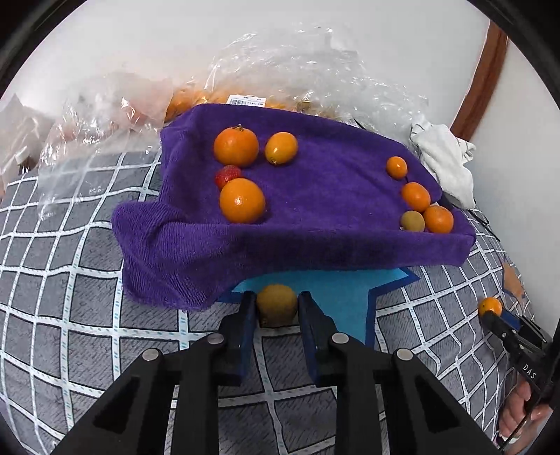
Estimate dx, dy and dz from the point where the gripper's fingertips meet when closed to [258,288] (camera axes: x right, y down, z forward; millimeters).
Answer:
(-11, -6, 1)

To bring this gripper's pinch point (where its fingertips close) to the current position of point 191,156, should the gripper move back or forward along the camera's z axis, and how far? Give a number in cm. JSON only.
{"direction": "forward", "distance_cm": 3.2}

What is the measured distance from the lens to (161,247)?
0.314 ft

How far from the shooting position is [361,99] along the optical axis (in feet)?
1.05

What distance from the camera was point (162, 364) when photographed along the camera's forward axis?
6.0 cm

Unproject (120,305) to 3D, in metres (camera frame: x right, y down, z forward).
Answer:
(-0.093, 0.038, 0.100)

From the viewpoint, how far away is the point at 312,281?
5.70 inches

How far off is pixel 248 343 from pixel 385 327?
10.6cm

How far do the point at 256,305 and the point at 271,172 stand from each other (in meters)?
0.14

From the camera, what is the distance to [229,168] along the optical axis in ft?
0.53

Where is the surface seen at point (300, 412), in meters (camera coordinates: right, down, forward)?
(0.013, 0.092, 0.089)

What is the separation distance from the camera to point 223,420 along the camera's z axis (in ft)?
0.26

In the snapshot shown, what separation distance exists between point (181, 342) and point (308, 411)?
80 millimetres

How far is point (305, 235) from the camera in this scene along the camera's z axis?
120 millimetres

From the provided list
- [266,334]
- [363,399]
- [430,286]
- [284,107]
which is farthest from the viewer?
[284,107]

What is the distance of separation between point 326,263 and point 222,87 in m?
0.30

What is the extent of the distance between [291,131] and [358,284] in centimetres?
20.7

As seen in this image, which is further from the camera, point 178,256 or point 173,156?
point 173,156

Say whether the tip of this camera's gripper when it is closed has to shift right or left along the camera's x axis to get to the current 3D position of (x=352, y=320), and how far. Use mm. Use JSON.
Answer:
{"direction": "right", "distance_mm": 52}

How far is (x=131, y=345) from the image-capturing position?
0.293ft

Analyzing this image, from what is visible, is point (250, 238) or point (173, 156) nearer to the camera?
point (250, 238)

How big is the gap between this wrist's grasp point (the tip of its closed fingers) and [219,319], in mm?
37

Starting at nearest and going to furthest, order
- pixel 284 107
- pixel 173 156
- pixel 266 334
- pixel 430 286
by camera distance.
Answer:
pixel 266 334, pixel 173 156, pixel 430 286, pixel 284 107

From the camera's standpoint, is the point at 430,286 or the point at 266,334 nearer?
the point at 266,334

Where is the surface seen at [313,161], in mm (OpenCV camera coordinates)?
(44, -93, 234)

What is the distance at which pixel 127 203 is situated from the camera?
0.10m

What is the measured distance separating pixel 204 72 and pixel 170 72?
0.08m
